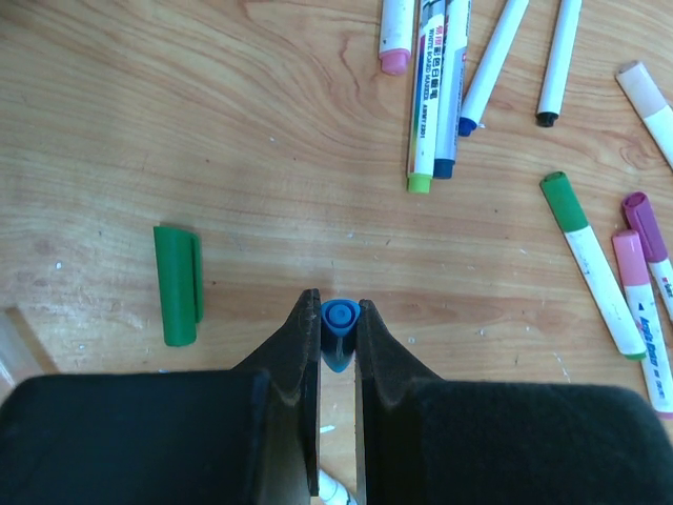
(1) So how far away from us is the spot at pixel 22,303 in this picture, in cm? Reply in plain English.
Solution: Relative to the camera, the spot at pixel 22,303 sits at a depth of 13.3 centimetres.
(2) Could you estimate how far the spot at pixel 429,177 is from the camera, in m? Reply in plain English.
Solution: Along the camera's viewing axis, the spot at pixel 429,177 is 0.173 metres out.
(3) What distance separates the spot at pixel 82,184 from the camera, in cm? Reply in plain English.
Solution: From the viewpoint of this photo, the spot at pixel 82,184 is 13.6 centimetres away.
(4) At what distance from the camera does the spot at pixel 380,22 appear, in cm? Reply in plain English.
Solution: From the lens, the spot at pixel 380,22 is about 16.9 centimetres away.
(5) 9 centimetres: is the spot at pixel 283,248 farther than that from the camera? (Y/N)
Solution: Y
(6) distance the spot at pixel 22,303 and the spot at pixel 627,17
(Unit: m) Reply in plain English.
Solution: A straight line from the spot at pixel 22,303 to the spot at pixel 627,17 would be 0.308 metres long.
